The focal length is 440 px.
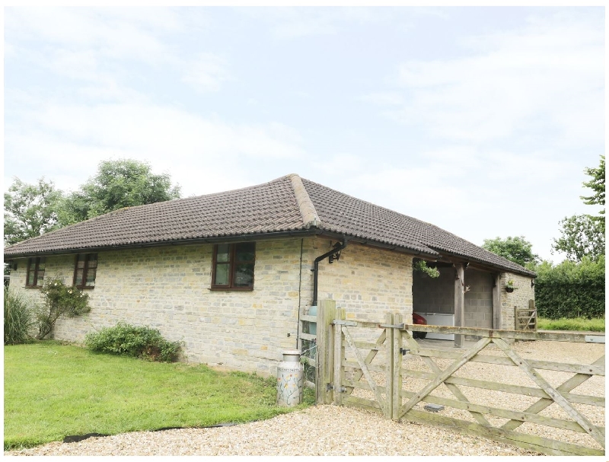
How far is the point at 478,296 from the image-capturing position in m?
18.7

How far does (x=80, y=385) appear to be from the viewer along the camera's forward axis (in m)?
7.84

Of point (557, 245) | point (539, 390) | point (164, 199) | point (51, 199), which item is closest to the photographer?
point (539, 390)

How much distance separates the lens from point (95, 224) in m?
17.6

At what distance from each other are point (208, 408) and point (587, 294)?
23.8 metres

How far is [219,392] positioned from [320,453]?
3.52m

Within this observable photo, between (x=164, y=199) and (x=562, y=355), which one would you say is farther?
(x=164, y=199)

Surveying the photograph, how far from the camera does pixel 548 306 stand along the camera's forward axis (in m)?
24.7

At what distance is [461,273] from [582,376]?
1072 cm

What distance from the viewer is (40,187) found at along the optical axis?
37.6m

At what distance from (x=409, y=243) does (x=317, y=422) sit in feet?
23.2

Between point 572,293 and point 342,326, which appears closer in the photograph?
point 342,326

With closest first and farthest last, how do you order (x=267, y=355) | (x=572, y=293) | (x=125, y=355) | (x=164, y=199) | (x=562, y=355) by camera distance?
(x=267, y=355) < (x=125, y=355) < (x=562, y=355) < (x=572, y=293) < (x=164, y=199)

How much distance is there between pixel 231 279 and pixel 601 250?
48.1 metres

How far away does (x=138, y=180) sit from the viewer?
28.6 meters

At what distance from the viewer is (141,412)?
609cm

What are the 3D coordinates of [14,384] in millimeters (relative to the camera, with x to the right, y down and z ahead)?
(-5139, 2721, 7828)

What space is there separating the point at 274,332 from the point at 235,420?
3.60 m

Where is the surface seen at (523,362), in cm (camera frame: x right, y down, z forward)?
(239, 144, 482)

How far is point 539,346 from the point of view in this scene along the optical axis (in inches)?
652

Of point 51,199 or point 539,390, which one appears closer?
point 539,390

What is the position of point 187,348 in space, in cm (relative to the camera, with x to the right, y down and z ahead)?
(-288, 291, 1091)

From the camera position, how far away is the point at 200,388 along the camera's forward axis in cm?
784
